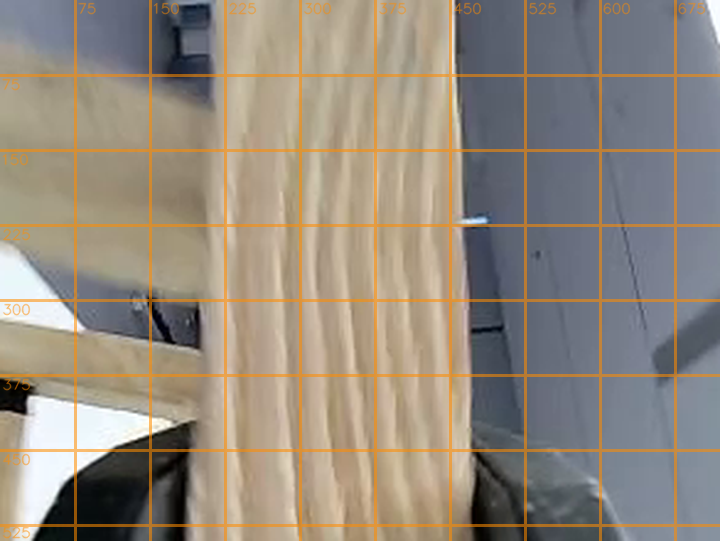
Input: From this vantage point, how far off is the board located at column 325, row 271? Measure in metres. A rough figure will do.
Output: 0.08 meters.
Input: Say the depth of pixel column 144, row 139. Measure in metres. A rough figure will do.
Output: 0.11 meters.
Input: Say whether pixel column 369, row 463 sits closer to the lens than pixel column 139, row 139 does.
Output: Yep.
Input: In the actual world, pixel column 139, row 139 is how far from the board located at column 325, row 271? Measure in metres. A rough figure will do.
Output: 0.04 meters.
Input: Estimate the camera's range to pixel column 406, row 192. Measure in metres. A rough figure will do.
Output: 0.09 meters.
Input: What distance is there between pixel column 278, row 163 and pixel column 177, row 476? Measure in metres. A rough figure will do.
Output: 0.04 meters.
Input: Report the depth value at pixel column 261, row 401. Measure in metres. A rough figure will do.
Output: 0.08 meters.
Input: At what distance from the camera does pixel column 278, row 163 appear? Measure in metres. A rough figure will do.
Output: 0.09 meters.
